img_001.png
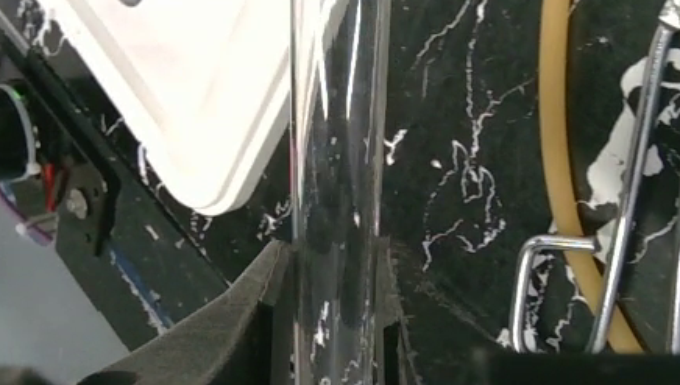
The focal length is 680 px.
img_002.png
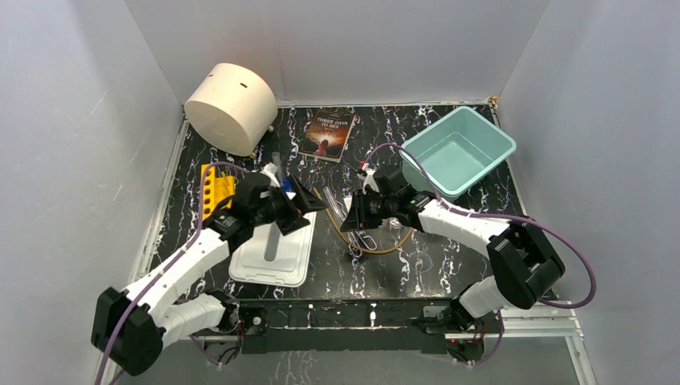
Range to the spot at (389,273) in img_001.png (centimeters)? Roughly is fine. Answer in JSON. {"result_cm": 12}
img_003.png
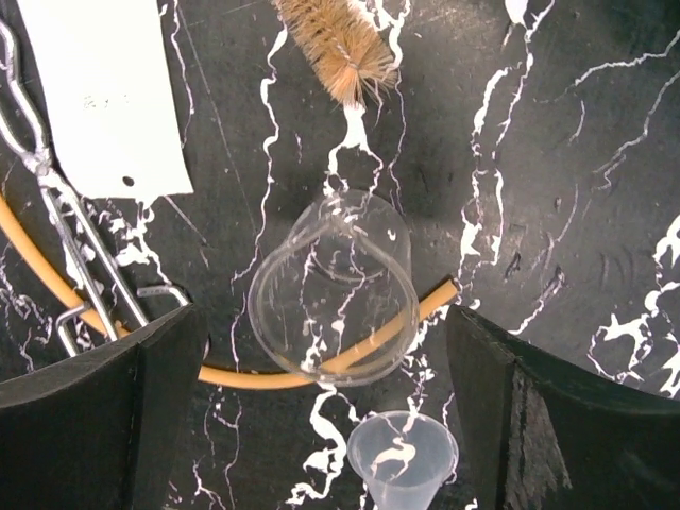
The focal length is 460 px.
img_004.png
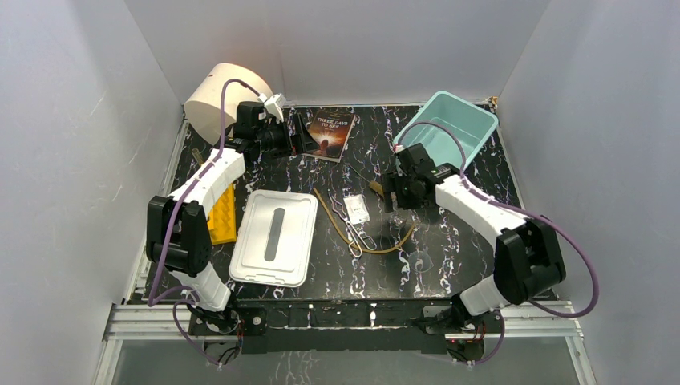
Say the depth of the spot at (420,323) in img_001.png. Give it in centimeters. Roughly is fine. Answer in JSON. {"result_cm": 9}
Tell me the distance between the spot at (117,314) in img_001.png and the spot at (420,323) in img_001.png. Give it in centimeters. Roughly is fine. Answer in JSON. {"result_cm": 39}
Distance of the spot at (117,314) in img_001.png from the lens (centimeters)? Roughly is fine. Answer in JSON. {"result_cm": 45}
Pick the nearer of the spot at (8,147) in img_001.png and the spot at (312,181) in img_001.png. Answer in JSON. {"result": "spot at (312,181) in img_001.png"}
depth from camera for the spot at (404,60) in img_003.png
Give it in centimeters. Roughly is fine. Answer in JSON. {"result_cm": 18}
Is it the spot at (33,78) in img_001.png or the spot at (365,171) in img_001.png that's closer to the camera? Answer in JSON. {"result": "spot at (365,171) in img_001.png"}
